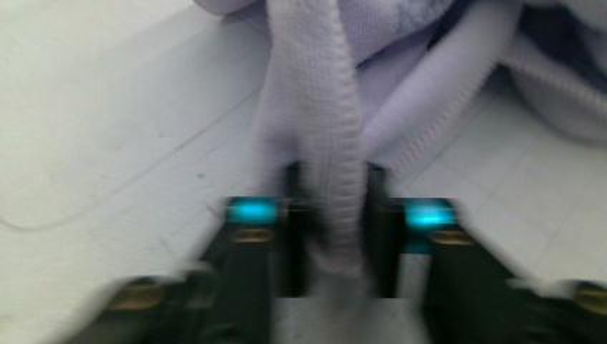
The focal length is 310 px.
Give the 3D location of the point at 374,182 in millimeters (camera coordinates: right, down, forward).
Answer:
(19, 3, 82)

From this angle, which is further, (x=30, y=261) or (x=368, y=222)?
(x=30, y=261)

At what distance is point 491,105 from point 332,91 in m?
0.098

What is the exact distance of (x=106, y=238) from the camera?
0.375 feet

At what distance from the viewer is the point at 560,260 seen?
10.2cm

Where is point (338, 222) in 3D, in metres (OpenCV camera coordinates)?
(0.009, 0.014, 0.084)

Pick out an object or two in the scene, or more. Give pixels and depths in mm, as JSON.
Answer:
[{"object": "cloth", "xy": [325, 178], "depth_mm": 82}]

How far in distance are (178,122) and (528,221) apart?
147 millimetres

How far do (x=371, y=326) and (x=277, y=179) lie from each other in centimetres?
5.4

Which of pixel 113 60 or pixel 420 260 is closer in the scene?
pixel 420 260

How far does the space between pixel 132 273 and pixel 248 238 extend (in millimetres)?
64

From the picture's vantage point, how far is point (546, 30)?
0.111m

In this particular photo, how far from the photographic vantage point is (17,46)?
0.179 m

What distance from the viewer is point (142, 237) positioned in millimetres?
114

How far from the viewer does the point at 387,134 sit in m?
0.104

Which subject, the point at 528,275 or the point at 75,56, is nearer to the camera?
the point at 528,275

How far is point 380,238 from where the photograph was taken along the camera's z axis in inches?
2.90

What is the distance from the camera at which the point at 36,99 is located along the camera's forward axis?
0.509ft
